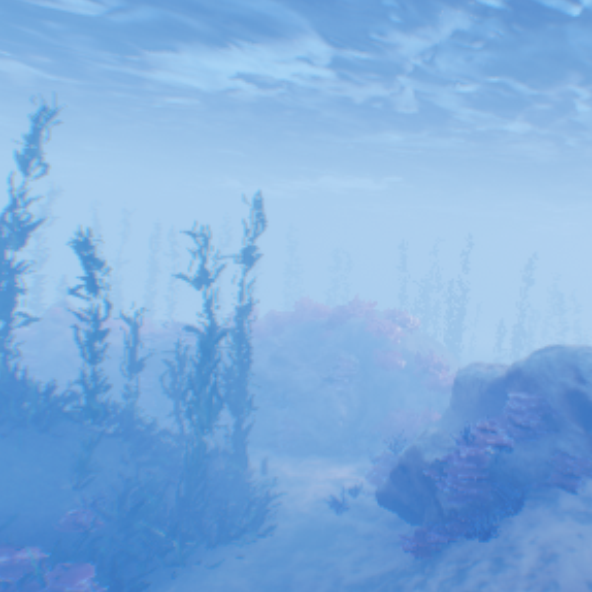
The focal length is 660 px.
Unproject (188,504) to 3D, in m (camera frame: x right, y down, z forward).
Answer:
(-2.11, 4.43, 14.91)

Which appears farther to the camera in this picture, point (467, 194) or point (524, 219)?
point (524, 219)

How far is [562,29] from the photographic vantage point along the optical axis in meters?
16.2

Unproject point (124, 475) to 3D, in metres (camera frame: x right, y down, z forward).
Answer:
(-3.52, 3.90, 15.53)

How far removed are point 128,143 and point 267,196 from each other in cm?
2943

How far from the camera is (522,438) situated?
12.3 m

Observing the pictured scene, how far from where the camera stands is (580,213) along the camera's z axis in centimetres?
5723

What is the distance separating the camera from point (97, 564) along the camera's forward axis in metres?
13.3

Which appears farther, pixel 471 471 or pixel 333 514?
pixel 333 514

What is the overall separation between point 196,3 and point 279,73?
607 centimetres

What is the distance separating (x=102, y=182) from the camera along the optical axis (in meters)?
77.8

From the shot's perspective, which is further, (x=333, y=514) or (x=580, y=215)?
(x=580, y=215)

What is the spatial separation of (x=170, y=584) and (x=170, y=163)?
1766 inches

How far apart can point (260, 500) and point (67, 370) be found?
12304 mm

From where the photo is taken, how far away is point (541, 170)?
37194 mm

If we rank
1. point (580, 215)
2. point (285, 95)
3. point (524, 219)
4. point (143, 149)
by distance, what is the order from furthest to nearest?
1. point (524, 219)
2. point (580, 215)
3. point (143, 149)
4. point (285, 95)

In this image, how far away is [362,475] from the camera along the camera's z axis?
1887cm

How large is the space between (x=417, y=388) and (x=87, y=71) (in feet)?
58.4

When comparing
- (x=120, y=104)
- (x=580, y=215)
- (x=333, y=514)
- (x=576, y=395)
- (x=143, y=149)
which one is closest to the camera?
(x=576, y=395)

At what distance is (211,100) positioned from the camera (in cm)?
3005

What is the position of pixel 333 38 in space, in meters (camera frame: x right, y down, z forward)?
(1.24, -7.64, 19.62)

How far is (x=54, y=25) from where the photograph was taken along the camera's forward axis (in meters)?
22.5

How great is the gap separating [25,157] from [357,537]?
420 inches
